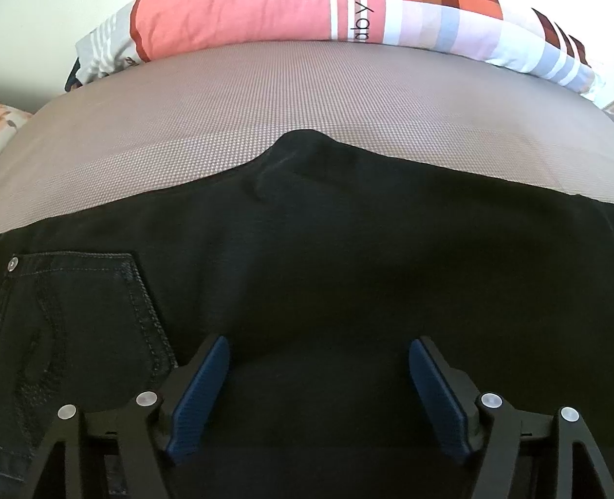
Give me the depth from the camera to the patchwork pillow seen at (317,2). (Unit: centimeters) 30.2 centimeters
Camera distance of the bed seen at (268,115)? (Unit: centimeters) 23.0 centimeters
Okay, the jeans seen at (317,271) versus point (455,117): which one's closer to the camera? The jeans seen at (317,271)
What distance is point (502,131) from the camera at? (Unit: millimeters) 231 millimeters
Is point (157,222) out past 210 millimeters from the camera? Nope
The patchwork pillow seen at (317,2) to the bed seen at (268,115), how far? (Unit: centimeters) 23.6 centimeters
